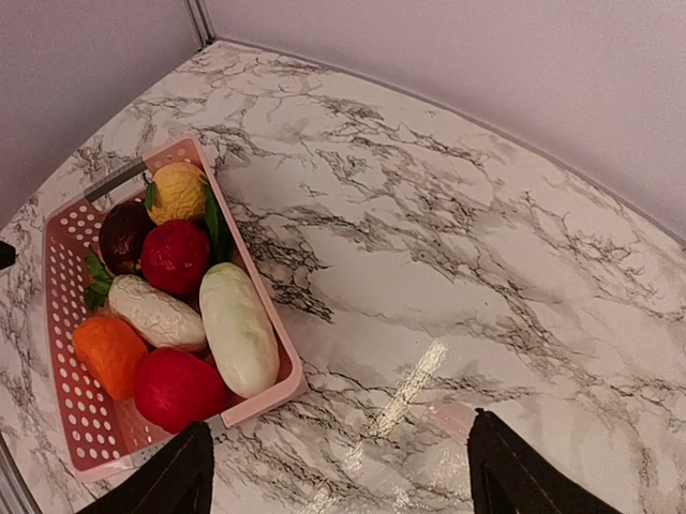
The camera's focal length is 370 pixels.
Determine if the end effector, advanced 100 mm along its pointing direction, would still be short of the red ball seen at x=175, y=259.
Yes.

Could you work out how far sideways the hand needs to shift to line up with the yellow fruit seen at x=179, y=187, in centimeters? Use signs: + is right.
-15.0

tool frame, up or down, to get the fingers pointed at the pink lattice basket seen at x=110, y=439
down

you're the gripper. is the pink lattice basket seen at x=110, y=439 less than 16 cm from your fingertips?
No.

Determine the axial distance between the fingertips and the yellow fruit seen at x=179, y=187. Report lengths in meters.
0.269

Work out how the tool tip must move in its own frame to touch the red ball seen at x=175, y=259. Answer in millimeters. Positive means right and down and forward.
-139, 50, 210

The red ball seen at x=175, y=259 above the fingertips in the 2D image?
Yes.

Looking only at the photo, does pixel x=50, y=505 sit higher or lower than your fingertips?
Lower.

